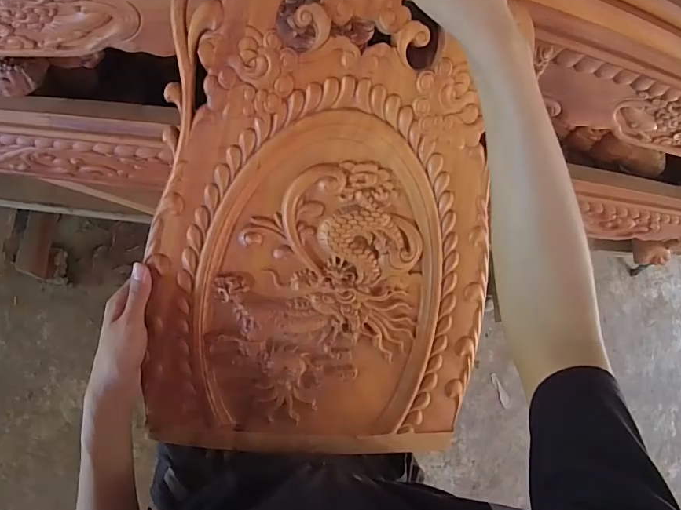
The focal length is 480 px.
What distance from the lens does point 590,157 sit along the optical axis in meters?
1.070

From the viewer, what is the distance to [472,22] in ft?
0.953

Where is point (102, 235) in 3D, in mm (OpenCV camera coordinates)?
(-848, -55, 1573)

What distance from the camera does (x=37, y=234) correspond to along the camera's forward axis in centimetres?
133.8

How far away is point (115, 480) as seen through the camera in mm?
423

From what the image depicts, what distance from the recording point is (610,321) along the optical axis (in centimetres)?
196.7

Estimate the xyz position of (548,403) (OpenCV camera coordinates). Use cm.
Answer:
(15.9, 11.7, 33.3)

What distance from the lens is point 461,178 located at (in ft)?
1.585

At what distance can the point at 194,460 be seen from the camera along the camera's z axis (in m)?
0.504

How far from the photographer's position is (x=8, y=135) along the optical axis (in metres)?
0.764

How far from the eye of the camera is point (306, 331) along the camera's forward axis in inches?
20.37

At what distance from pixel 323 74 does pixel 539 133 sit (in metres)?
0.203

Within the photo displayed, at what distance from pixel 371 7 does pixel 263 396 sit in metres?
0.417

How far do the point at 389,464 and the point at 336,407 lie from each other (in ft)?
0.339

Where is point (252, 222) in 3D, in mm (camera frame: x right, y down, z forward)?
(-87, -31, 473)

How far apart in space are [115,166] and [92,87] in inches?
7.32
